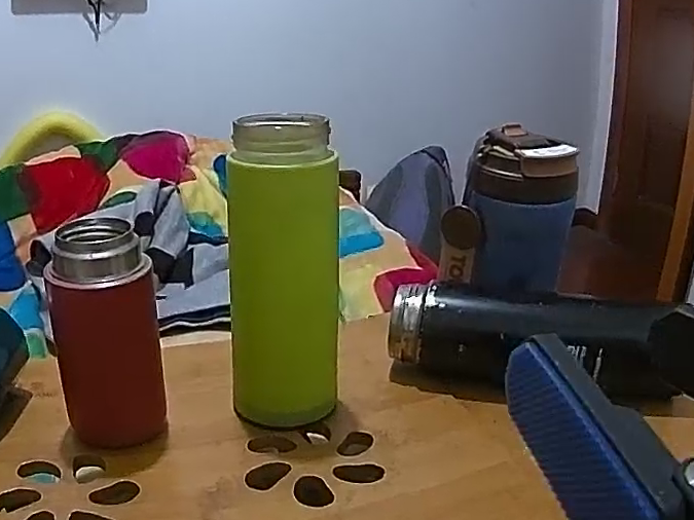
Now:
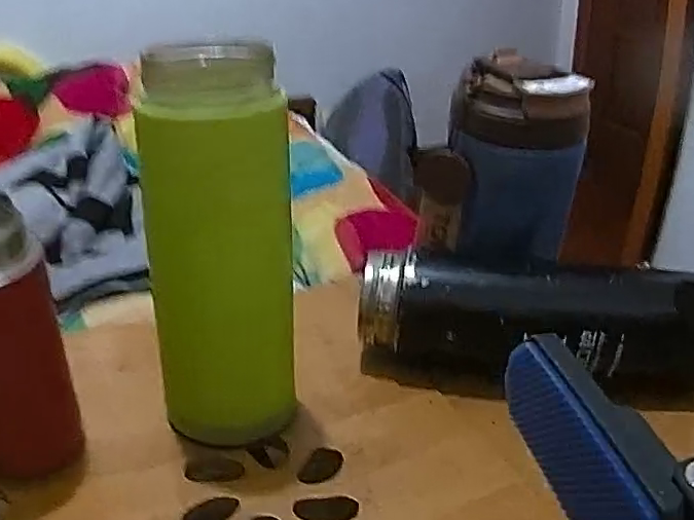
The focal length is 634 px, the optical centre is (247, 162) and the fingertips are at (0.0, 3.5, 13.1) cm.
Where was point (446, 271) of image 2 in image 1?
[460, 299]
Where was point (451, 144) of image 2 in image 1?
[466, 200]
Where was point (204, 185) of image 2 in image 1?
[277, 222]
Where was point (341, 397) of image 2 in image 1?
[374, 398]
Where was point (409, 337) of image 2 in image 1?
[429, 351]
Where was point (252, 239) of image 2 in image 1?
[310, 264]
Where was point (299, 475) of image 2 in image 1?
[338, 449]
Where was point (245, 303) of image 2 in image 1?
[302, 313]
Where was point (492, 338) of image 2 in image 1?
[496, 352]
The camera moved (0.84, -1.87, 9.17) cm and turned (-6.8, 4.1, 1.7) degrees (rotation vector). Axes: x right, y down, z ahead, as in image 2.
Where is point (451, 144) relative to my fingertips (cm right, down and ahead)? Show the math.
In image 1: (466, 200)
Lens distortion: too large to triangulate
Depth by eye ≈ 34.3 cm
Right of the camera ≈ 11.5 cm
Down from the camera ≈ -1.0 cm
Offset = (right, down, depth) - fingertips = (11.5, -1.0, 34.3) - (0.0, 3.5, 13.1) = (11.5, -4.5, 21.2) cm
Between the fingers? no
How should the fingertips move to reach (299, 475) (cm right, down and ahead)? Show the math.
In image 1: (338, 449)
Lens distortion: large, but it has little effect on this depth
With the camera's turn undone = (338, 449) rotated by (6.8, -4.1, -1.7) degrees = (296, 359)
Disparity in y = 359 - 475 = -116 px
Pixels from centre = 359 - 162 = 197 px
Depth = (focal length · move down - pixels from centre · move ahead) / disparity = (634 · (-1.87) - 197 · 9.17) / (-116) = (-1185.58 - 1806.49) / (-116) = -2992.07 / (-116) = 25.8 cm
Right of the camera ≈ 2.4 cm
Down from the camera ≈ 14.0 cm
Offset = (right, down, depth) - fingertips = (2.4, 14.0, 25.8) - (0.0, 3.5, 13.1) = (2.4, 10.5, 12.7) cm
Between the fingers? no
